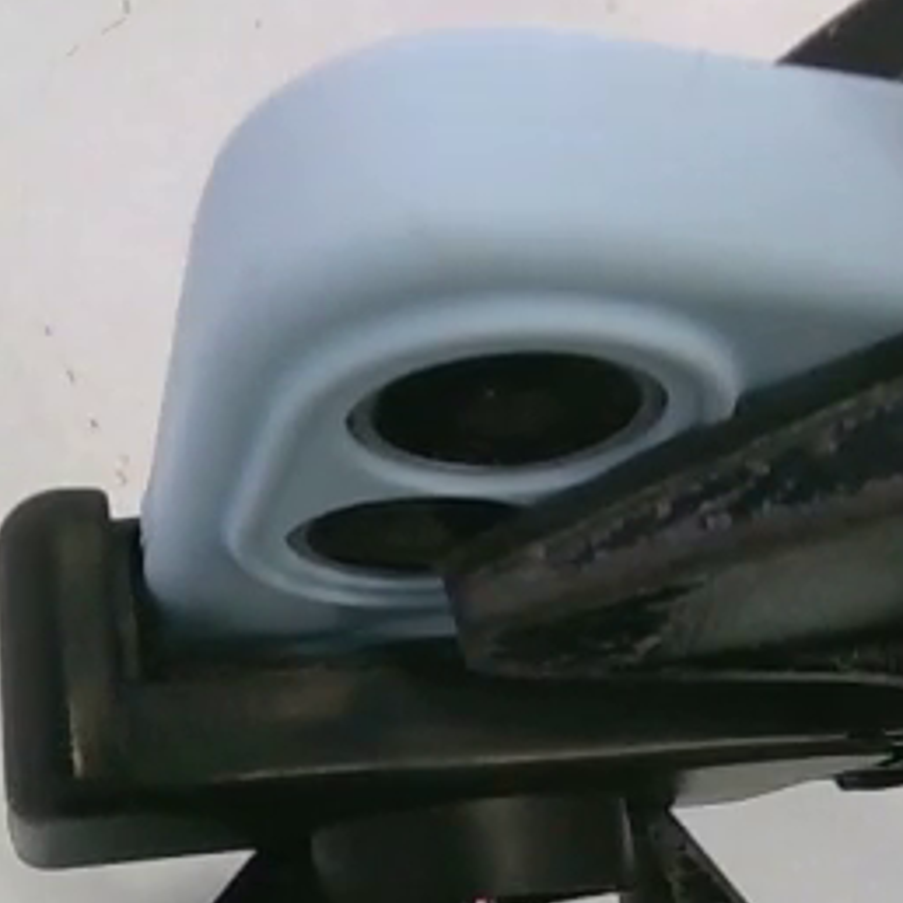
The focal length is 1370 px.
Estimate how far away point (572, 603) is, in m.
0.08
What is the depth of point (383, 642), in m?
0.11
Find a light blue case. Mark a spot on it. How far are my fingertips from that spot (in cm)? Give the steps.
Where the fingertips would meet: pixel (488, 804), depth ≈ 14.9 cm
Light blue case: pixel (708, 225), depth ≈ 6.3 cm
Forward = object depth - fingertip depth = 6.3 - 14.9 = -8.6 cm
Right of the fingertips ≈ 1.1 cm
Down from the fingertips ≈ -3.7 cm
Straight-line distance = √(forward² + right² + down²) = √((-8.6)² + 1.1² + (-3.7)²) = 9.4 cm
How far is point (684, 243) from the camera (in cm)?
6.3
